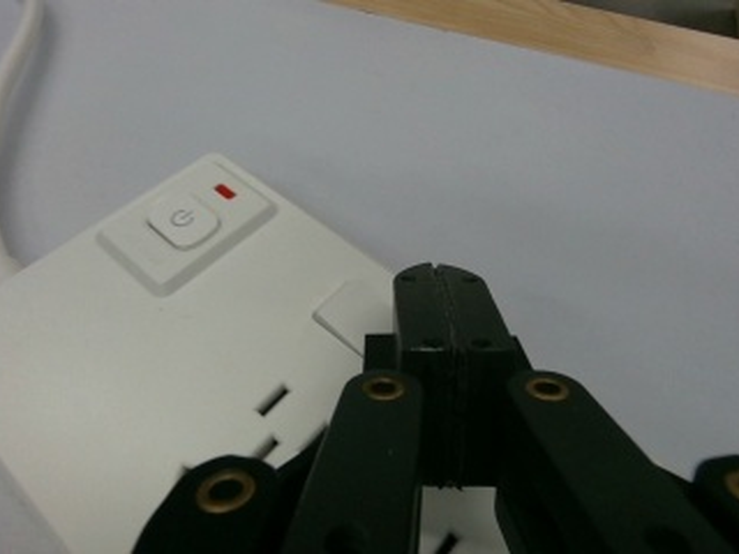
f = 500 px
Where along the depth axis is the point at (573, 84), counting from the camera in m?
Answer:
0.211 m
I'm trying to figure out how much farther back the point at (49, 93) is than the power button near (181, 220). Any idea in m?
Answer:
0.069 m
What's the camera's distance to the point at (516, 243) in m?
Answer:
0.161 m
